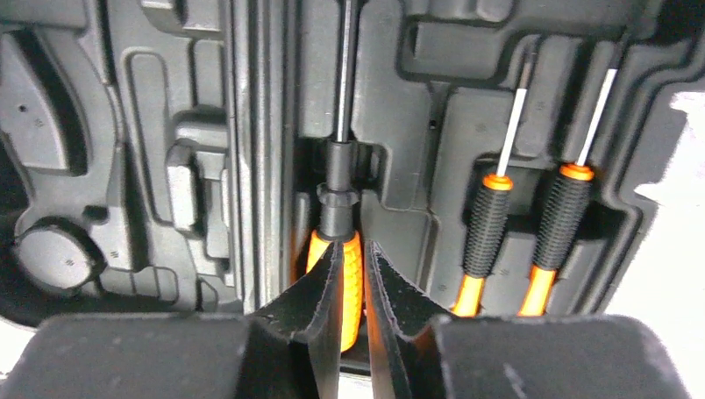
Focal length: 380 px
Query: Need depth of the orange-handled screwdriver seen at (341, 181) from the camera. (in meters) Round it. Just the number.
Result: 0.15
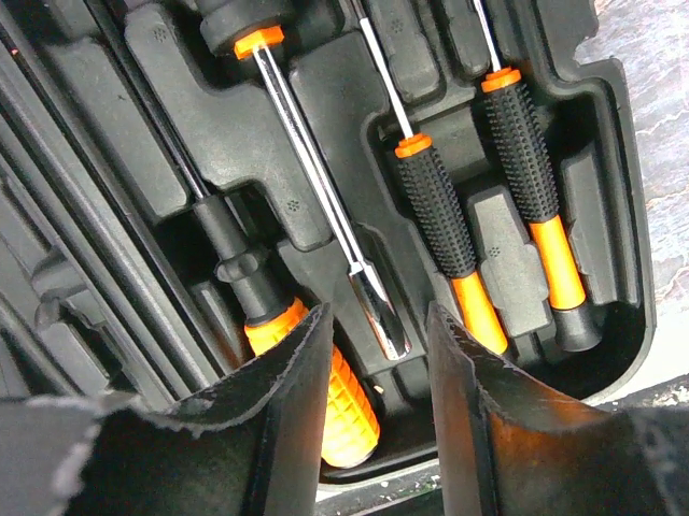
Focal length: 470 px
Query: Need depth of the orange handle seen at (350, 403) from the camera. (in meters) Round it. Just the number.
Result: 0.16
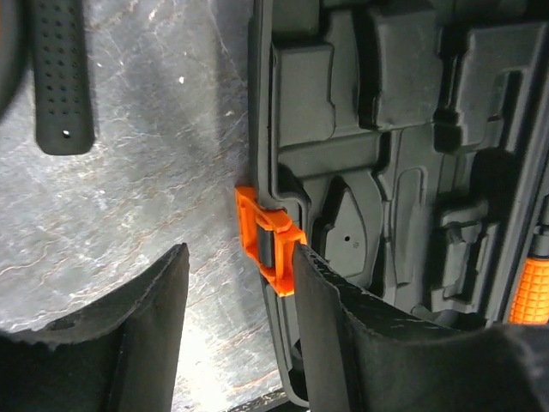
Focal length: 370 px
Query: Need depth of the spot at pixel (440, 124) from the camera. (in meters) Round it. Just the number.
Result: 0.19
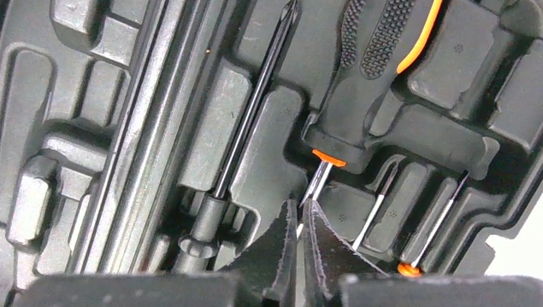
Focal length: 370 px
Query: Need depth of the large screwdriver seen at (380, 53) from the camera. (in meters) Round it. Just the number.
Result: 0.13
